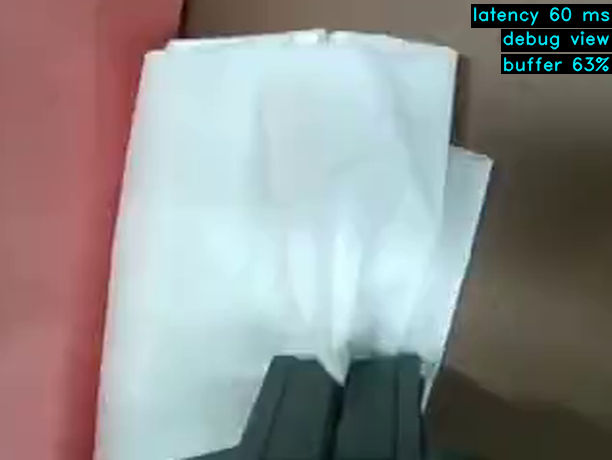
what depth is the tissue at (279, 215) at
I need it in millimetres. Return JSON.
{"answer_mm": 169}
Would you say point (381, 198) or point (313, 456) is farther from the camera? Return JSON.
{"answer": "point (381, 198)"}
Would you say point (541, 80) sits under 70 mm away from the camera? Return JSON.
{"answer": false}
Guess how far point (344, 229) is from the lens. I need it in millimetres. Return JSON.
{"answer_mm": 162}
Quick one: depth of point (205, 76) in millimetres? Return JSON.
{"answer_mm": 174}
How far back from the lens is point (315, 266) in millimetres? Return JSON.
{"answer_mm": 164}
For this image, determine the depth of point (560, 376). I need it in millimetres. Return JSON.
{"answer_mm": 160}
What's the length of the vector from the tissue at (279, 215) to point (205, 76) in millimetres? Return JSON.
{"answer_mm": 37}
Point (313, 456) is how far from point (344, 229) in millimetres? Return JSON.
{"answer_mm": 58}
